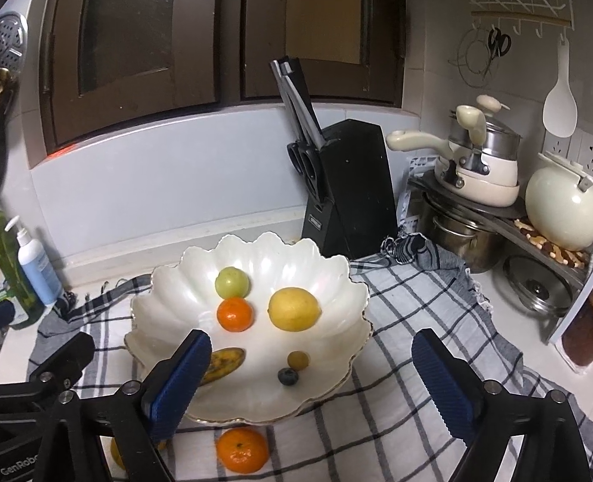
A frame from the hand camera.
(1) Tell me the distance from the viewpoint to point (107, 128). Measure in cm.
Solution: 34.9 centimeters
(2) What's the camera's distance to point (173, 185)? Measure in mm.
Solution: 407 millimeters
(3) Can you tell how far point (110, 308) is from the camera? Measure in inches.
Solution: 13.9 inches
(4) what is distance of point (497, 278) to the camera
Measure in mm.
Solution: 407 millimeters
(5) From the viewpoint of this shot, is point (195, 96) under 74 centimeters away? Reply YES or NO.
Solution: YES
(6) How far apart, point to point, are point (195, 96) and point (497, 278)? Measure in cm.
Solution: 63.2 centimeters
